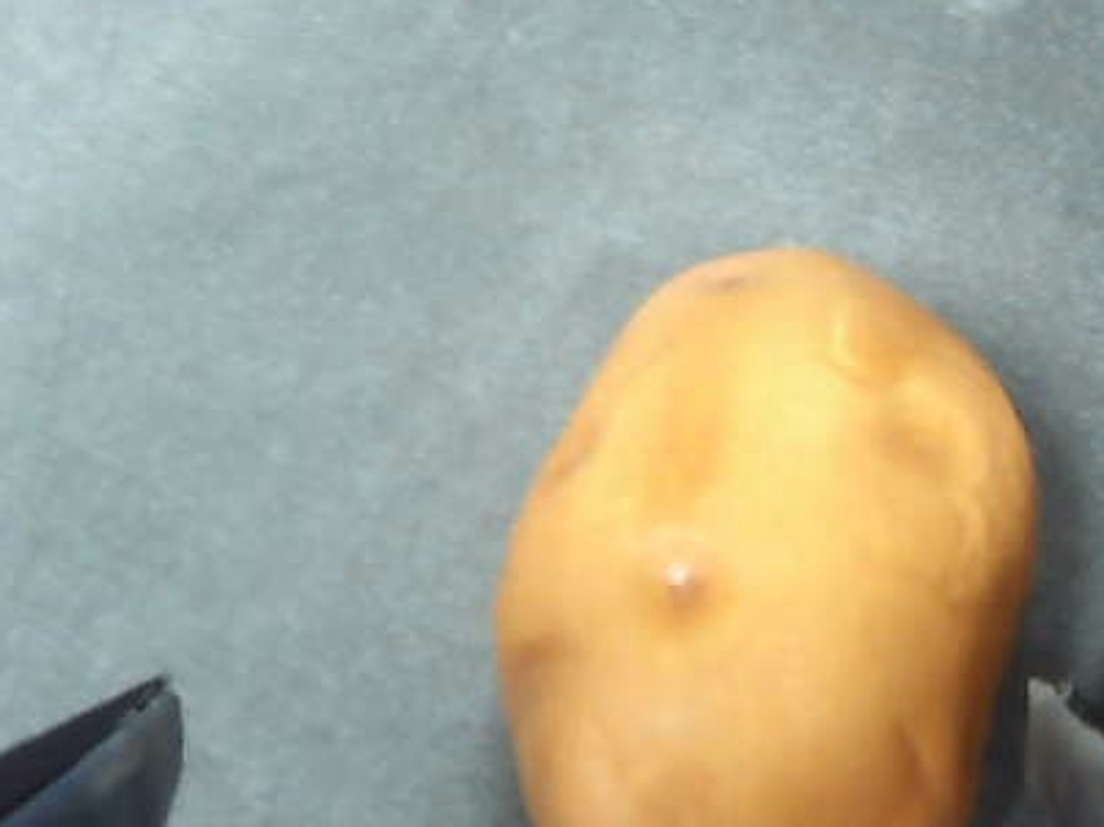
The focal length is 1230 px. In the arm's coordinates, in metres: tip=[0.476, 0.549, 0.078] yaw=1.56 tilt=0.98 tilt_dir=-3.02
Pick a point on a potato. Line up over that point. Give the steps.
Potato: at (770, 583)
Going straight down, the gripper lands at: (627, 710)
Offset right in the image: about 0.017 m
Offset up in the image: about 0.007 m
Image right, in the arm's axes = (cos(yaw), sin(yaw)) = (cos(1.56), sin(1.56)) = (0.011, 1.000)
Image up, in the arm's axes = (-sin(yaw), cos(yaw)) = (-1.000, 0.011)
Move = offset right * image right + offset up * image up = 0.017 * (0.011, 1.000) + 0.007 * (-1.000, 0.011) = (-0.007, 0.017) m
New position = tip + move = (0.476, 0.549) + (-0.007, 0.017) = (0.469, 0.566) m
Distance to move = sqrt((-0.007)^2 + 0.017^2) = 0.018 m
Lined up already (within 0.02 m)? 0.018 < 0.02, so yes
